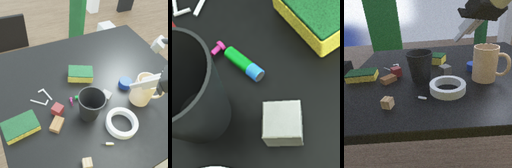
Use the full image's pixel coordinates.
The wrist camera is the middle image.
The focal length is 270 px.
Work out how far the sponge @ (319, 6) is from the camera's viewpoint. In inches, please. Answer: 10.8in
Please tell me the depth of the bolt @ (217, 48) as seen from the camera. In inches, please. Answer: 12.3in
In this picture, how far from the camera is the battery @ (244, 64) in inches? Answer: 11.4in
